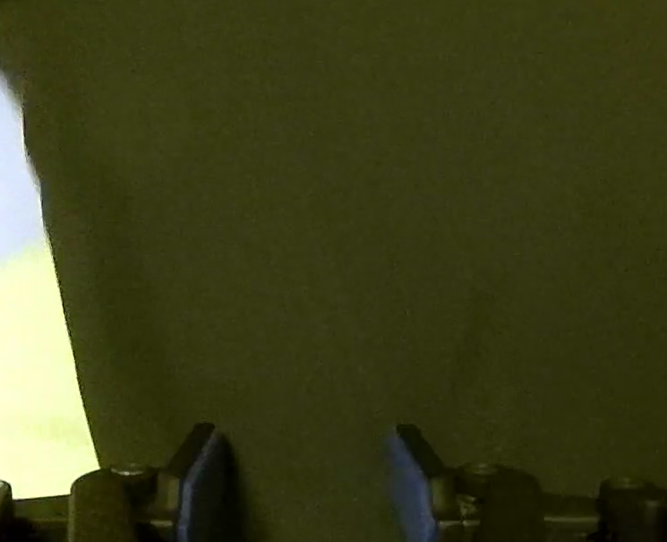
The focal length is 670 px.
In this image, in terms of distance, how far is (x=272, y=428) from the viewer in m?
0.16

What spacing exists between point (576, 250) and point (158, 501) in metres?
0.12

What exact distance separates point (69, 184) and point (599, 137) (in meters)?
0.15

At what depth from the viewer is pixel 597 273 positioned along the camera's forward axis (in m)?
0.16

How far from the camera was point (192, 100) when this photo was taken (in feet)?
0.61

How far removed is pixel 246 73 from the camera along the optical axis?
0.19 meters

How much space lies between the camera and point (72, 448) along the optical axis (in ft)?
0.60

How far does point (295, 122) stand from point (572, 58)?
0.08 m

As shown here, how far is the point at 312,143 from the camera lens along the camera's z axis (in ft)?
0.59

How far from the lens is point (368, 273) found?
0.17 m

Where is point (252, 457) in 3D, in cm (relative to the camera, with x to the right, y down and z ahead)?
(-2.0, 4.6, 16.0)

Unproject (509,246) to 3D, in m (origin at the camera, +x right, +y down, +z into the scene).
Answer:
(0.045, -0.006, 0.168)

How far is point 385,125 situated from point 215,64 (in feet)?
0.18

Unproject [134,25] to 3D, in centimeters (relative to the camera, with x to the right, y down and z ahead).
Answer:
(-6.3, -7.9, 19.7)

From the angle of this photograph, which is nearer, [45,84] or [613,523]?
[613,523]

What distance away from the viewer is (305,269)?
17.1cm

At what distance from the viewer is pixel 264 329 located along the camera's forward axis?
16.8 centimetres

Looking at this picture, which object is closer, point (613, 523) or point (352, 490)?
point (613, 523)

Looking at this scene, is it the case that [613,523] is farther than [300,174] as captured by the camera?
No

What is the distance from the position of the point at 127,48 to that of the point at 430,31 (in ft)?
0.30

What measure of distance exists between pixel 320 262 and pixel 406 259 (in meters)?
0.02
